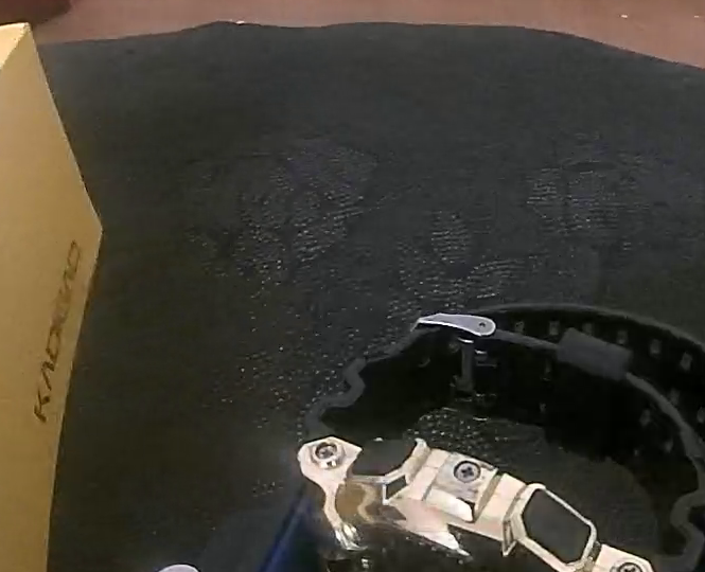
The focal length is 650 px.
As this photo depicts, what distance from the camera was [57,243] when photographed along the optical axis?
227 millimetres

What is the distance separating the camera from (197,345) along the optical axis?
0.247m

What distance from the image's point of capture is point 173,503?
0.210 meters

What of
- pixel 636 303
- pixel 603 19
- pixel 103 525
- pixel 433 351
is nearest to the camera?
pixel 433 351

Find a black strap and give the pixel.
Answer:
(662, 389)

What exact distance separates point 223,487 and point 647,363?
154mm

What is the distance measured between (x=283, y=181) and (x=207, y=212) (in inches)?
1.49

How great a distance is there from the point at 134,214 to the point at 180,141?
5.0 cm

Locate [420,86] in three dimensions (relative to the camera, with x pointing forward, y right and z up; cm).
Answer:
(33.7, 3.4, 10.7)

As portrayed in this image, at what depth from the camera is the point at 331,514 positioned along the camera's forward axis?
3.31 inches

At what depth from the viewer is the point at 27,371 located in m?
0.199

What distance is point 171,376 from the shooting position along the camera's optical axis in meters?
0.239

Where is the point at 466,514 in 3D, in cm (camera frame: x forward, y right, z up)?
(7.1, 1.2, -2.6)

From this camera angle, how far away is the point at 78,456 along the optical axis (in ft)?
0.724

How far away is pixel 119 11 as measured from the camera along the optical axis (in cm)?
124.8

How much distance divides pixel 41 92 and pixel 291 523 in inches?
7.40

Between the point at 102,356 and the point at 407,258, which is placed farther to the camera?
the point at 407,258

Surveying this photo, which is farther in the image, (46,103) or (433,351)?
(46,103)
